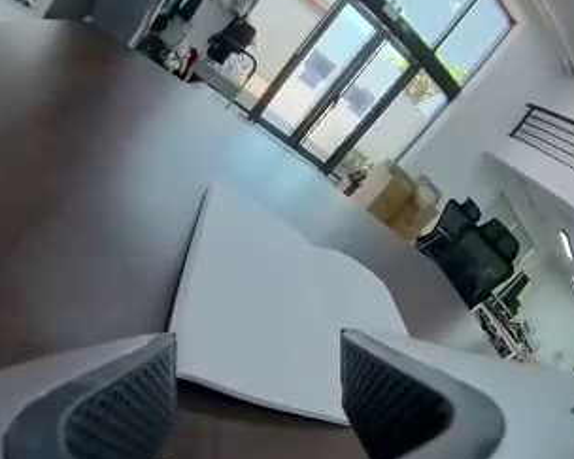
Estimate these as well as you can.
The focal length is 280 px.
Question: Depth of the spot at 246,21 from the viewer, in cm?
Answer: 289.4cm.

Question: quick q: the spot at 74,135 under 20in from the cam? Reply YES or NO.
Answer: YES.

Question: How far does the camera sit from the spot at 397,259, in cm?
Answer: 65.0cm.

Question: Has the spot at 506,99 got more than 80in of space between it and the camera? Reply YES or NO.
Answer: YES.

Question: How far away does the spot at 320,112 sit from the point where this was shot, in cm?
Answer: 433.8cm.

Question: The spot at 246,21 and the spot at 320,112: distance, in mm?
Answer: 1873mm.

